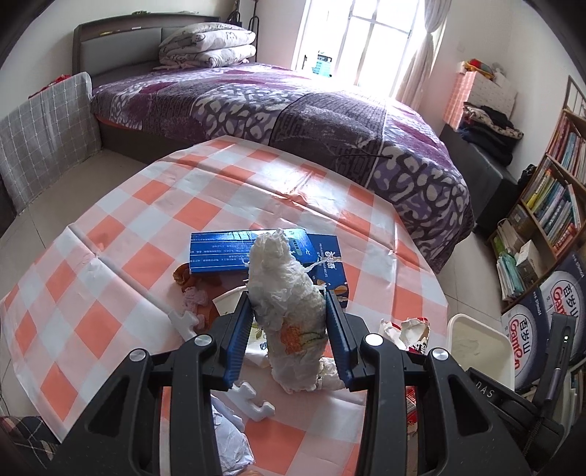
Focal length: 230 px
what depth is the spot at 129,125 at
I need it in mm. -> 667
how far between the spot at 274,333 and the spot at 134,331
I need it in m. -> 0.194
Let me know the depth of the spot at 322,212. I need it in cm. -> 36.5
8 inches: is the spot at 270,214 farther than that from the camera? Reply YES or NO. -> YES
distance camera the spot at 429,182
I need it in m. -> 0.443
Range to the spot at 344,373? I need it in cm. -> 6.7
